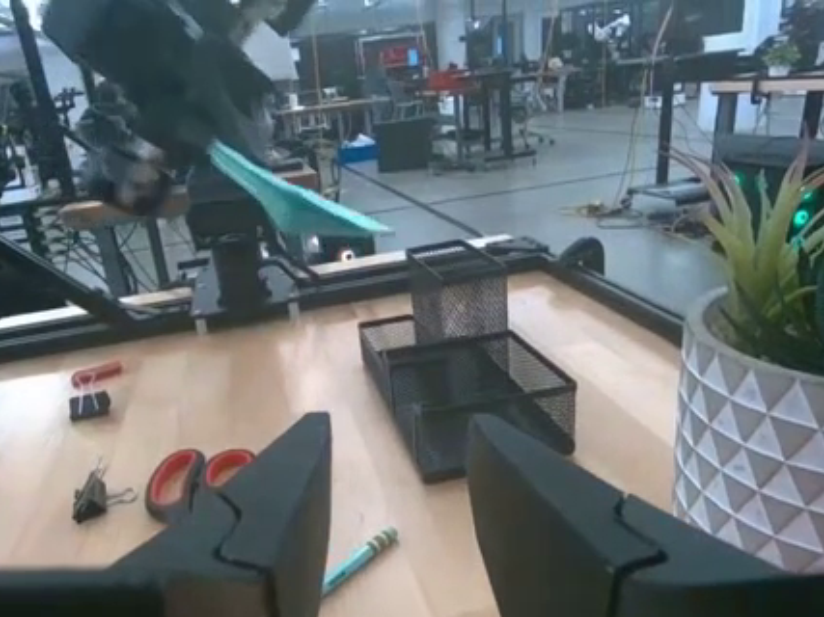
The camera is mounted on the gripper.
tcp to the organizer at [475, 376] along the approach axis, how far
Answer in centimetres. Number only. 35.2
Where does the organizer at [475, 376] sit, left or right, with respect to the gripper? right
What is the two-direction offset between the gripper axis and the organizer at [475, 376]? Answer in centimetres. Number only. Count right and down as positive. [8.9, 14.0]
